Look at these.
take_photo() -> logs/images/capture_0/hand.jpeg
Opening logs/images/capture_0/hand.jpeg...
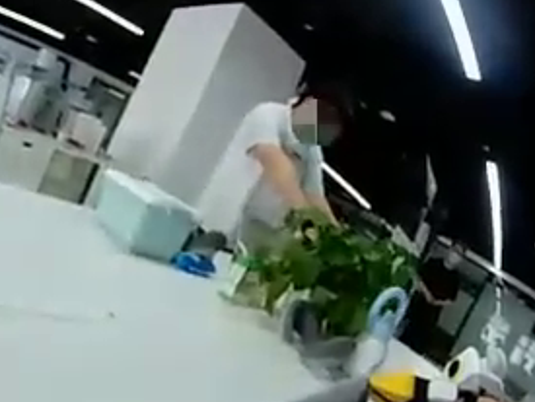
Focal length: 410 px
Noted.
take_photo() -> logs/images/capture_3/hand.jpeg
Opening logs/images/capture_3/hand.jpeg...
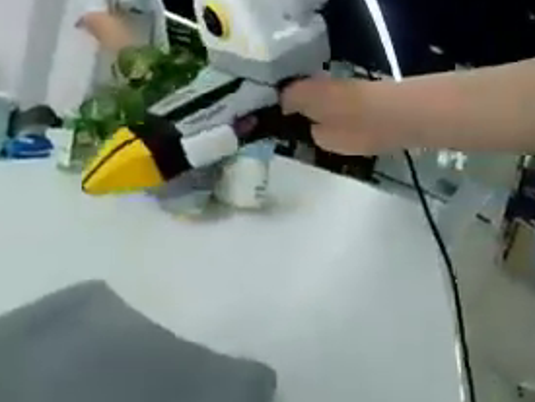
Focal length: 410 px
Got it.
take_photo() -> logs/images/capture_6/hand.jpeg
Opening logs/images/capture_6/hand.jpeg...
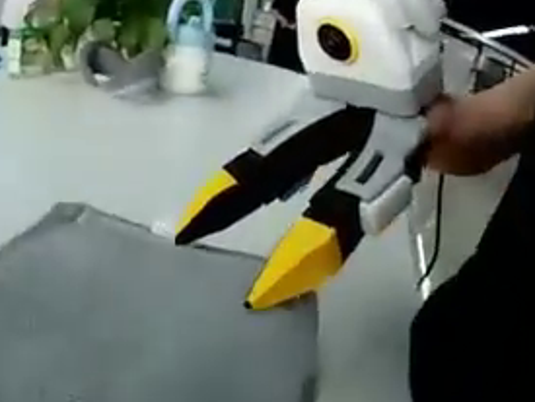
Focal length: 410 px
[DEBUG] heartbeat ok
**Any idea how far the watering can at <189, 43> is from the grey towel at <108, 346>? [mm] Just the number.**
694

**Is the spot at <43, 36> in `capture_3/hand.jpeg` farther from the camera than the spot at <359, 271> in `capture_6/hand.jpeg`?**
Yes.

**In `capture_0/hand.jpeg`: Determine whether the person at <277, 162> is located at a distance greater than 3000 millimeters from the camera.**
No.

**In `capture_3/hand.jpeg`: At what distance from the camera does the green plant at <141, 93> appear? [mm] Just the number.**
700

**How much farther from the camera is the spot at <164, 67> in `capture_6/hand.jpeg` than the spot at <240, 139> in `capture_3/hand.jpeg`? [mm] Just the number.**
436

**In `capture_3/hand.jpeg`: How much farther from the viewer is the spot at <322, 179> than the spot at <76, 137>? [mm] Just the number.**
748

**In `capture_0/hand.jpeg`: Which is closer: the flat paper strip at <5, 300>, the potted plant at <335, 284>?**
flat paper strip

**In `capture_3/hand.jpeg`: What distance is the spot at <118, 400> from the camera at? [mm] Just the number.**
219

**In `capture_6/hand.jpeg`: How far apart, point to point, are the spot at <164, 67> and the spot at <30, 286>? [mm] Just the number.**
600

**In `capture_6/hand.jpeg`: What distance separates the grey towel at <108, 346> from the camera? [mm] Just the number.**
138

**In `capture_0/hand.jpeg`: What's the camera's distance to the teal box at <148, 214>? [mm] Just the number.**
842

